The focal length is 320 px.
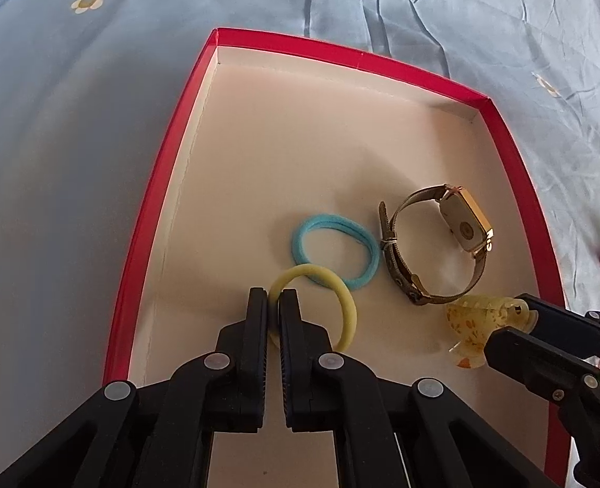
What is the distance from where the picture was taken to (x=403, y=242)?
0.16 m

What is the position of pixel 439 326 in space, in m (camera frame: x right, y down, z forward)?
(0.069, 0.041, 0.144)

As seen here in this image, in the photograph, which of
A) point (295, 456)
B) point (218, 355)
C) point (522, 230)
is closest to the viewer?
point (218, 355)

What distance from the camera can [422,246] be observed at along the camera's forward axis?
0.524 feet

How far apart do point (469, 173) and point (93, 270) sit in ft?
0.76

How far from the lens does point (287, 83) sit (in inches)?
7.25

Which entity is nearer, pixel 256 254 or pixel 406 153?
pixel 256 254

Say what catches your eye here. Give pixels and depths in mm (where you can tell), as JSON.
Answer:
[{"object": "yellow hair tie", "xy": [346, 299]}, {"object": "blue hair tie", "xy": [336, 252]}, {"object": "shallow red-rimmed tray", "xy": [140, 234], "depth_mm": 103}, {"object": "gold watch", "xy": [437, 244], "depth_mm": 162}]

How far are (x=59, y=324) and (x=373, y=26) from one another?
1.215 feet

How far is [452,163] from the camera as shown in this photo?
19.2 centimetres

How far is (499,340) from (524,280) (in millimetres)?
81

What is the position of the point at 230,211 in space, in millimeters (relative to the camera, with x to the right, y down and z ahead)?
(-32, -15, 144)

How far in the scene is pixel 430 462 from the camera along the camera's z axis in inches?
2.07

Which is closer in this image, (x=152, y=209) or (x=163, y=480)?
(x=163, y=480)

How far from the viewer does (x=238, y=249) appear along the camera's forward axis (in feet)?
0.45

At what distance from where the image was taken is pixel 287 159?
0.16 meters

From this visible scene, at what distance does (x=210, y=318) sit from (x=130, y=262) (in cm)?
4.1

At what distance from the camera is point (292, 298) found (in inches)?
4.43
